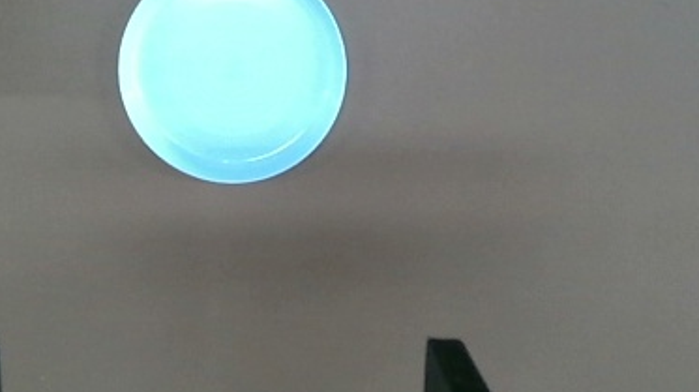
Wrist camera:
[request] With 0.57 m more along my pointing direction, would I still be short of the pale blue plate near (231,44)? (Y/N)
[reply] N
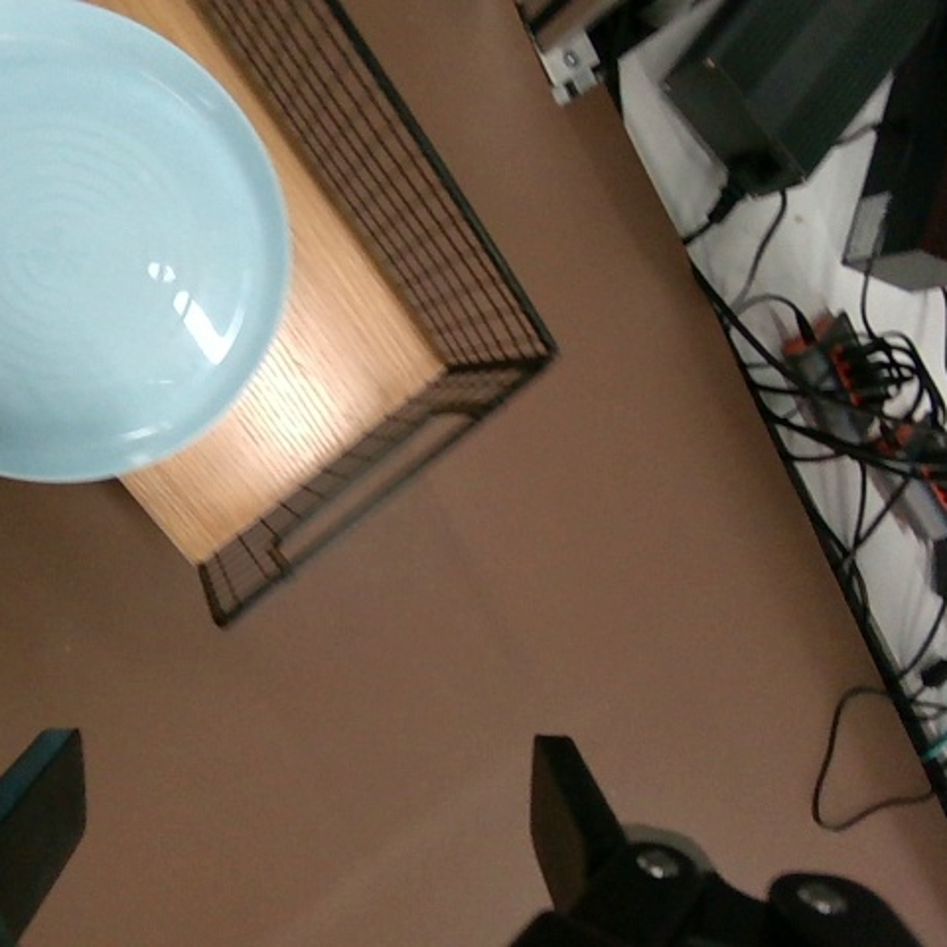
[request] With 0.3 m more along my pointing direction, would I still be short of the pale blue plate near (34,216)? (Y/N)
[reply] N
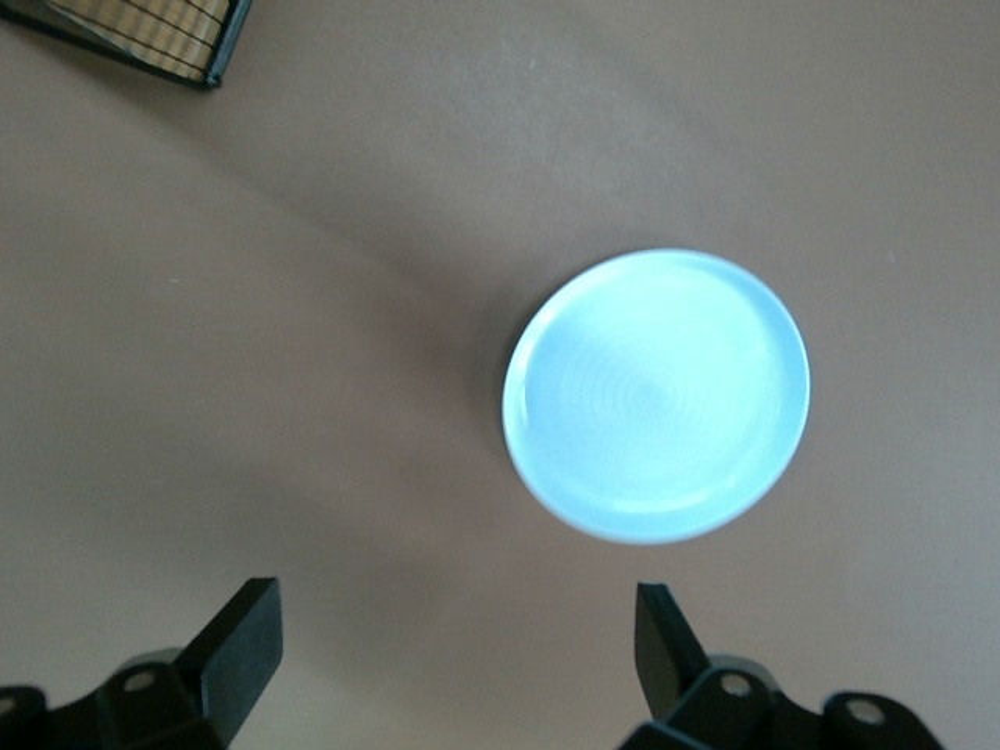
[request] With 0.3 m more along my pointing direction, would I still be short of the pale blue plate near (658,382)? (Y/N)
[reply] N
